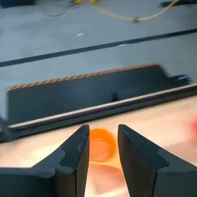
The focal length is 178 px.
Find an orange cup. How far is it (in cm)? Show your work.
Position in the image: (101, 147)
Opposite edges: (102, 128), (102, 162)
Span in pixels = 162 - 128 = 34 px
Physical span ≈ 6.8 cm
Depth = focal length * physical span / span in pixels = 178 * 6.8 / 34 = 35.6 cm
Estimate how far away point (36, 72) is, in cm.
161.1
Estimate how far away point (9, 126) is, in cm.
37.2
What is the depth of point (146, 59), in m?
1.76
